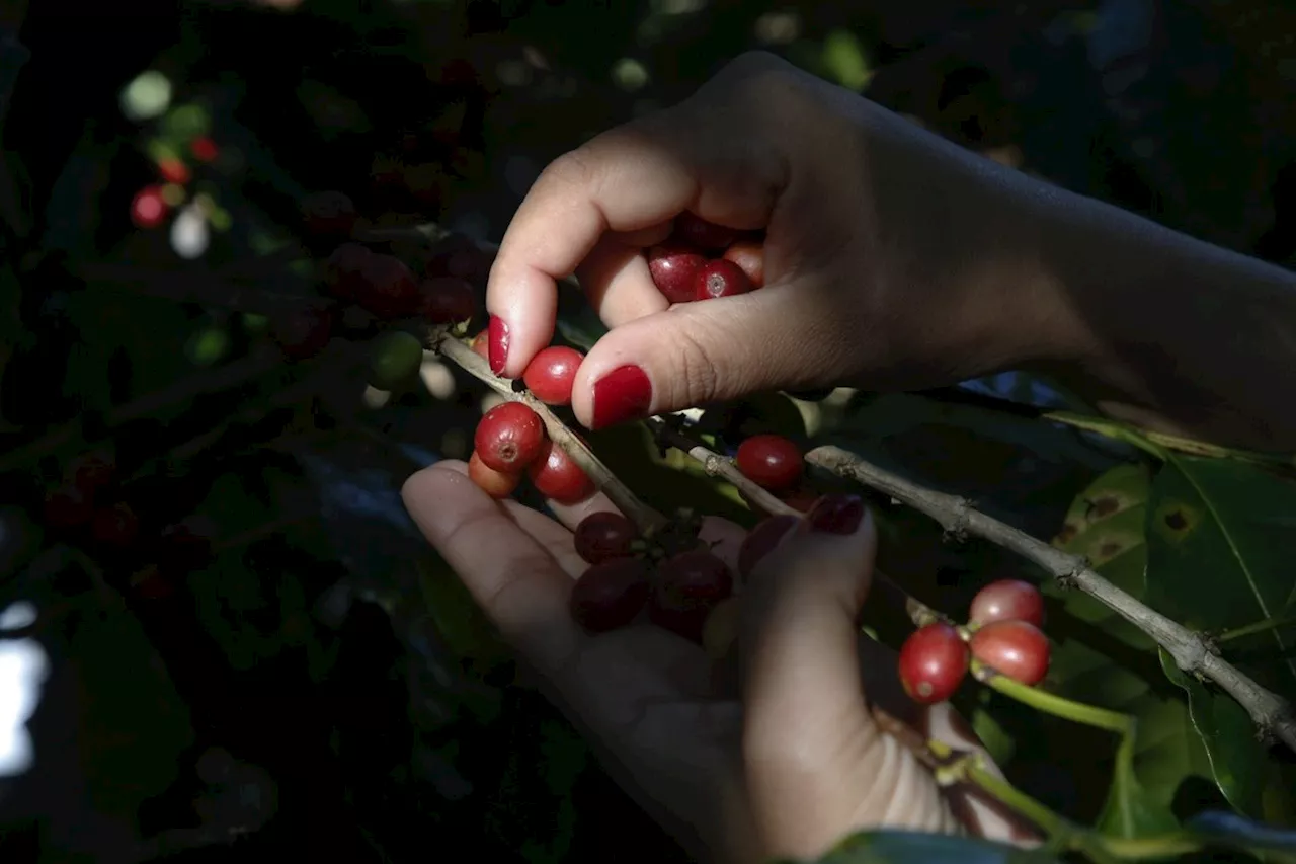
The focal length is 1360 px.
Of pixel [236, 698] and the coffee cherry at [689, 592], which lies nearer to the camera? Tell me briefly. The coffee cherry at [689, 592].
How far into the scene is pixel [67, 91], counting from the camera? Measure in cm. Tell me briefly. Roughly 28.9 cm.
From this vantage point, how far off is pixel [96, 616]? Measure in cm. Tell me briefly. Maybe 29.4 cm.
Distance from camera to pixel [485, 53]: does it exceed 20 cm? yes
